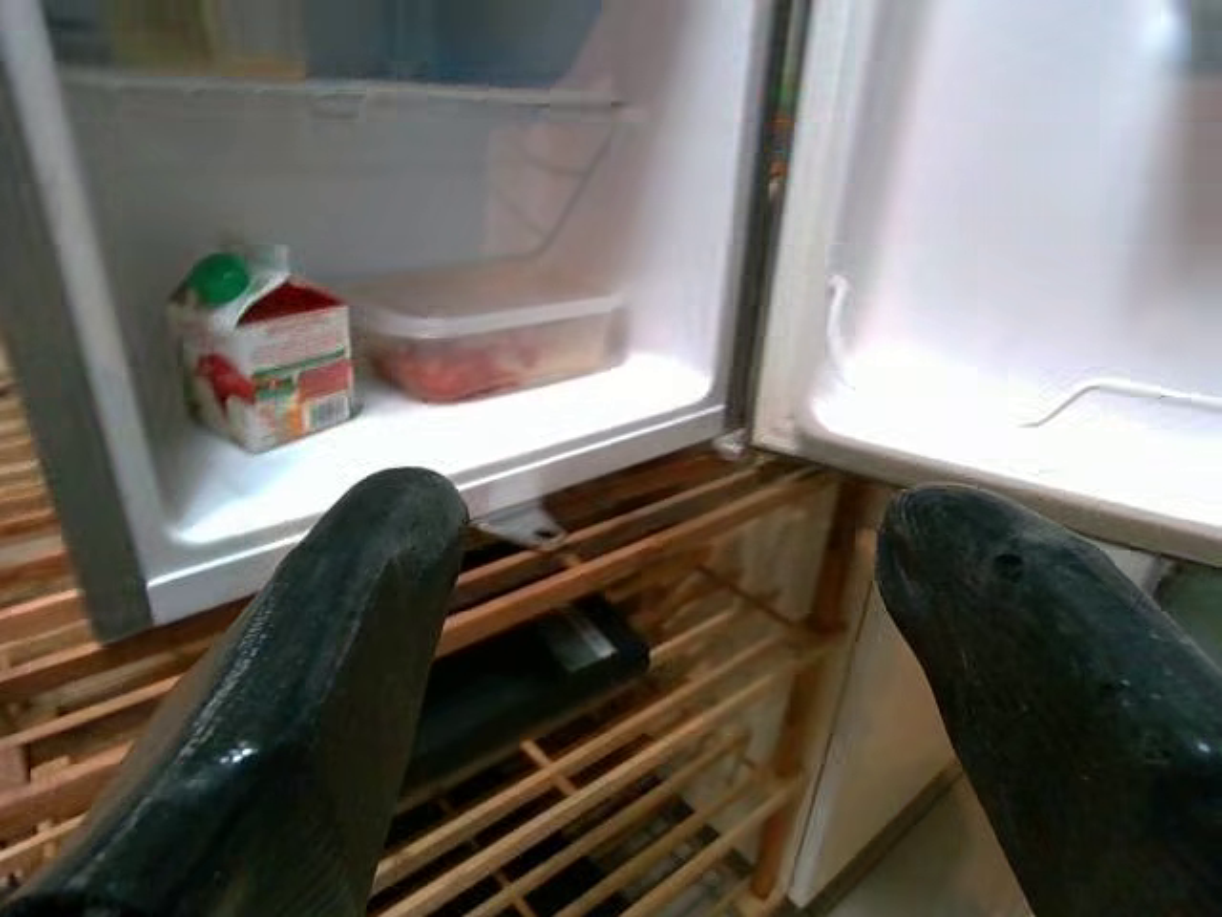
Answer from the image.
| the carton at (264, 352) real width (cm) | 9.5 |
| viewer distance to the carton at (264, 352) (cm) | 41.4 |
